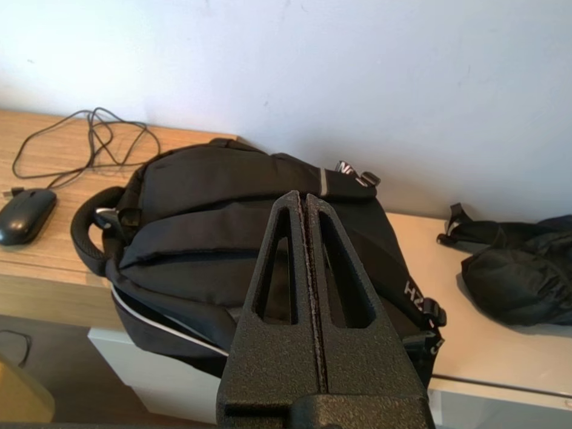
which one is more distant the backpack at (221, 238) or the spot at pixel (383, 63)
the spot at pixel (383, 63)

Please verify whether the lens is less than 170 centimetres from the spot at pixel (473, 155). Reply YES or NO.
YES

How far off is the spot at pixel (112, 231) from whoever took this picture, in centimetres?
48.2 centimetres

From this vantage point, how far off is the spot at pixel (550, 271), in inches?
25.6 inches

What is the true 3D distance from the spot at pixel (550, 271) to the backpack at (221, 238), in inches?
21.7 inches

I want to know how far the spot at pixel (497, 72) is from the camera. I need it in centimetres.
59.6 centimetres

